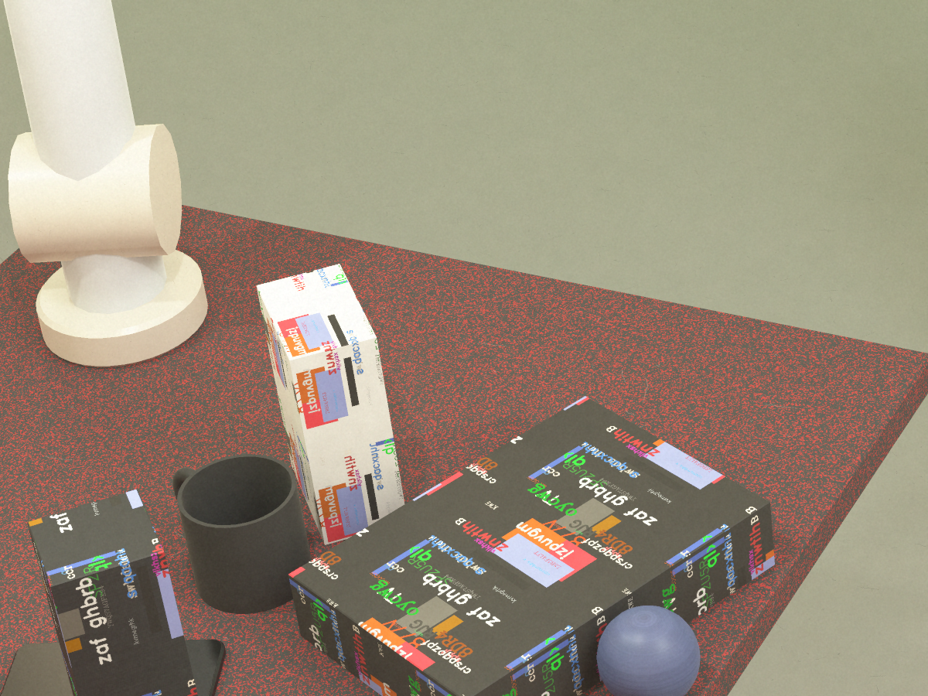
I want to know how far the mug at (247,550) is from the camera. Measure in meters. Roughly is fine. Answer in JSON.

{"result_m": 1.9}

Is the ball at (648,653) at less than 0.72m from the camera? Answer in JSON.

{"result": false}

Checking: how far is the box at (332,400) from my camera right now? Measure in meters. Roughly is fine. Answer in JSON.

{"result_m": 1.9}

